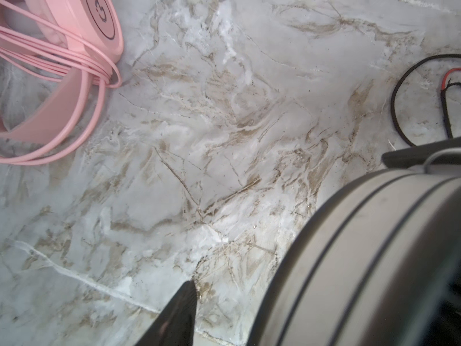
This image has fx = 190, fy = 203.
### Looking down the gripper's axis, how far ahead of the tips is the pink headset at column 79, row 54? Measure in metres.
0.180 m

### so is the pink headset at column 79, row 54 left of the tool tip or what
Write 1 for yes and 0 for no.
1

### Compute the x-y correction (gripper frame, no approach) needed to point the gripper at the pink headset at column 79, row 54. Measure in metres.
left by 0.174 m; up by 0.108 m

